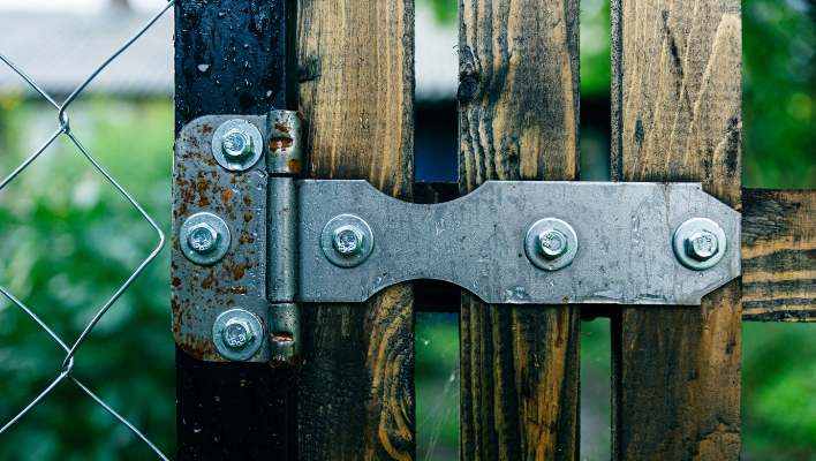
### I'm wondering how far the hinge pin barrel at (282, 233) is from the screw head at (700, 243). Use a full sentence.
From the screw head at (700, 243) to the hinge pin barrel at (282, 233) it is 0.126 metres.

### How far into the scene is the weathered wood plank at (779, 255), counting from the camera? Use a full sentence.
From the lens, the weathered wood plank at (779, 255) is about 0.333 metres away.

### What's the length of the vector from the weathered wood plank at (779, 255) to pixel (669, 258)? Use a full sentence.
The estimated distance from pixel (669, 258) to the weathered wood plank at (779, 255) is 0.037 metres.

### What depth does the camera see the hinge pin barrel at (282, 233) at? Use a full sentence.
Looking through the camera, the hinge pin barrel at (282, 233) is about 0.319 metres away.

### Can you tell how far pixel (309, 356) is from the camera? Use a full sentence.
The z-distance from the camera to pixel (309, 356) is 0.334 metres.

